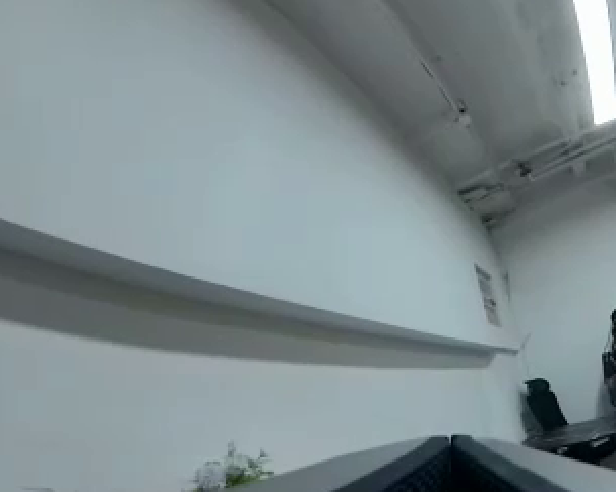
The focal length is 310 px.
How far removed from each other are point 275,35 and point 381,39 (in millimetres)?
660

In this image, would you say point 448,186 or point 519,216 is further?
point 519,216

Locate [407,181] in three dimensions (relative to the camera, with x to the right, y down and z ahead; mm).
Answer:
(640, -446, 2005)

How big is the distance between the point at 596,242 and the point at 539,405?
179.2 centimetres

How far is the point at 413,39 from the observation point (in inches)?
63.59

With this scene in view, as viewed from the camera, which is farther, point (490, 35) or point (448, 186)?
point (448, 186)

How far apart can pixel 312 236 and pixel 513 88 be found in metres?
2.124

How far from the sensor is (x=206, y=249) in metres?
0.891

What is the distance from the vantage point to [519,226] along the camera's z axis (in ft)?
9.490

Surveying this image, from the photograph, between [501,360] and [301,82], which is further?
[501,360]

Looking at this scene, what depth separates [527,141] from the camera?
2.333 m

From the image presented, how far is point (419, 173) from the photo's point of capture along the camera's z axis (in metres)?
2.240

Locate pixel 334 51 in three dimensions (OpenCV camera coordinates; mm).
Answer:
(85, -1226, 1881)

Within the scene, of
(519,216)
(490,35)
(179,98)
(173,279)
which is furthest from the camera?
(519,216)

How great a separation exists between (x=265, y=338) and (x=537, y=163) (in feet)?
9.600

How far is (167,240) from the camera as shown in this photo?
0.830 metres

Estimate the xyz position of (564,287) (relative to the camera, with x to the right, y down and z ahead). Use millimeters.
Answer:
(2481, 364, 2294)

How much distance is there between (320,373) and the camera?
1.133 m

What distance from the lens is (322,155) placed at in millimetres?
1445

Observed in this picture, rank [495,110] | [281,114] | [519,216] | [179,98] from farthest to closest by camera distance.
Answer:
[519,216], [495,110], [281,114], [179,98]

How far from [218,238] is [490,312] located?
2248mm

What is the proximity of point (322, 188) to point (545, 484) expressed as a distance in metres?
1.337

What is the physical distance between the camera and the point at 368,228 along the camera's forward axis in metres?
1.464
